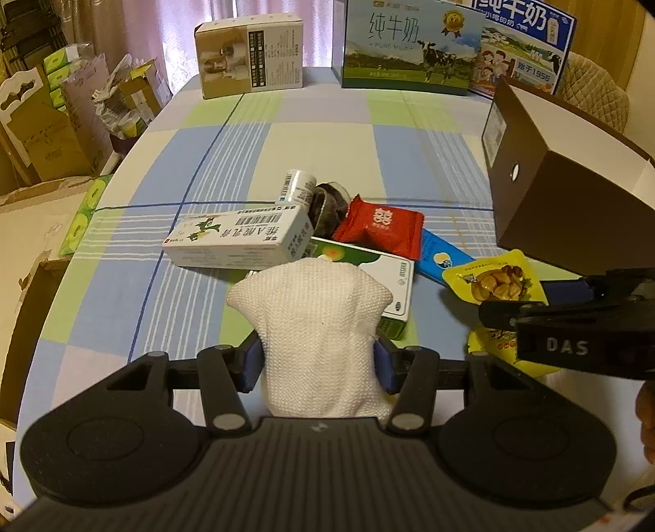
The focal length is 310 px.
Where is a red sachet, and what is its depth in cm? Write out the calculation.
Location: (383, 228)
Endpoints: (345, 217), (420, 236)
Apparent size = √((420 - 345)² + (236 - 217)²) = 77 px
Physical size ≈ 6.2 cm
Distance from the camera = focal length × physical size / apparent size = 310 × 6.2 / 77 = 25.0 cm
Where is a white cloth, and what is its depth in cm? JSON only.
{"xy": [315, 313], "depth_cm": 13.0}
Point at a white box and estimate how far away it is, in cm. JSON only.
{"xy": [249, 239], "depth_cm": 19.5}
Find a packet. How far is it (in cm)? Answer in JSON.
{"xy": [503, 278], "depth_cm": 20.2}
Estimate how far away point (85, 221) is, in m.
0.54
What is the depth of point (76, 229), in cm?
52.1
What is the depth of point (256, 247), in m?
0.19
